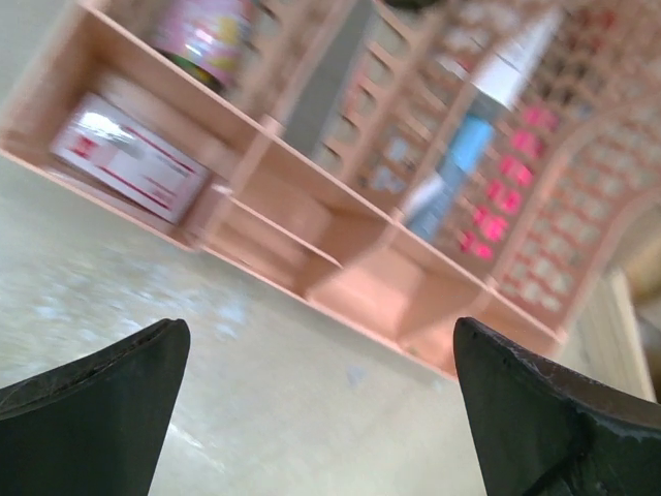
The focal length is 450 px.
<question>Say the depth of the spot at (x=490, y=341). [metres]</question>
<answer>0.114</answer>
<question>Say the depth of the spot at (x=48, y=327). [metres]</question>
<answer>0.254</answer>
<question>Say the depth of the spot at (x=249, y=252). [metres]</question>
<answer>0.291</answer>
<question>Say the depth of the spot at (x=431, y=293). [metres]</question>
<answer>0.323</answer>
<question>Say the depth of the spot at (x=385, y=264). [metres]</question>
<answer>0.334</answer>
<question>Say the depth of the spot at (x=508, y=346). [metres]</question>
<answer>0.110</answer>
